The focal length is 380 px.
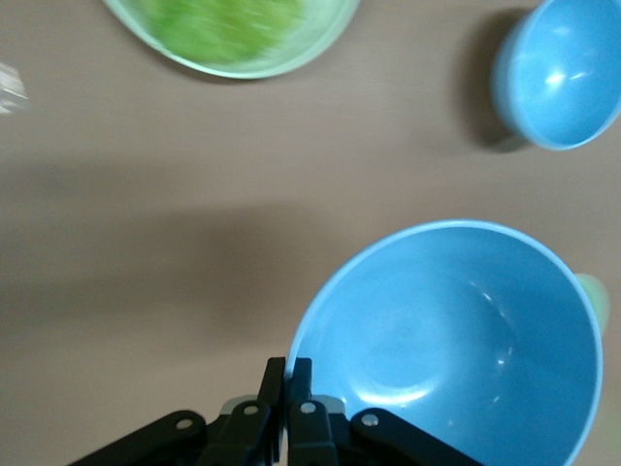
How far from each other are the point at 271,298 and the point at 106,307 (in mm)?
142

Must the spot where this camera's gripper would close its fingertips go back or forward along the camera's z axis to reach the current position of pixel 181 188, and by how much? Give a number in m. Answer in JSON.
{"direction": "forward", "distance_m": 0.146}

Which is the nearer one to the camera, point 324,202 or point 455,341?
point 455,341

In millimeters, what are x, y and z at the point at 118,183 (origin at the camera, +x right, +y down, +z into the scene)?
(-154, -43, 296)

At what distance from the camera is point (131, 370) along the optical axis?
340 millimetres

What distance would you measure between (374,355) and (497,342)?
0.056m

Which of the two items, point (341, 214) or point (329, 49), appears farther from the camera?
point (341, 214)

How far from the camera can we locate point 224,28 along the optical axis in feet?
0.839

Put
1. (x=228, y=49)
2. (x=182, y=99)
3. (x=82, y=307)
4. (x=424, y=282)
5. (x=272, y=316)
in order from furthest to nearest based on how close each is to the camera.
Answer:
(x=272, y=316)
(x=82, y=307)
(x=182, y=99)
(x=228, y=49)
(x=424, y=282)

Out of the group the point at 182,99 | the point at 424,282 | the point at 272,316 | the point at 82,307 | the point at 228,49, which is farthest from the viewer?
the point at 272,316

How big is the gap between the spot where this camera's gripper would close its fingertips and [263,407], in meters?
0.047

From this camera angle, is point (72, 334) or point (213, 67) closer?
point (213, 67)

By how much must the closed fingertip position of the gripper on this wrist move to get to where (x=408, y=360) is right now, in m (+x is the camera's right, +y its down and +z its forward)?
(0.054, -0.005, 0.010)

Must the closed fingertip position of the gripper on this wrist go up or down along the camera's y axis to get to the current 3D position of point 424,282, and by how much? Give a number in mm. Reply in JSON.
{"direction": "up", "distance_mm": 43}

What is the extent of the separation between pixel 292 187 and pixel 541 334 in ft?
0.753

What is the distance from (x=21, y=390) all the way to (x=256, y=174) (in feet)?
0.894

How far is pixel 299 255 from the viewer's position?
0.355 metres

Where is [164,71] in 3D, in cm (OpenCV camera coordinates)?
(-11.3, -12.6, 28.4)

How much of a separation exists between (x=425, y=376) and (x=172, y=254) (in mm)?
233

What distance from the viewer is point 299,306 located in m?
0.370

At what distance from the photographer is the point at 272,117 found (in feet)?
1.032

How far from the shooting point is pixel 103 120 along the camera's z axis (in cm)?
28.2

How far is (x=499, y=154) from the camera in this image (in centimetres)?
38.6

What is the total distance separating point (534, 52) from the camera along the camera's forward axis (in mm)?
348

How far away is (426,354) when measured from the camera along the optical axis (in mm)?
174

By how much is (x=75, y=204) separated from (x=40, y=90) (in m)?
0.083

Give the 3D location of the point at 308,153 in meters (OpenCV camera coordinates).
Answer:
(-0.005, -0.073, 0.331)
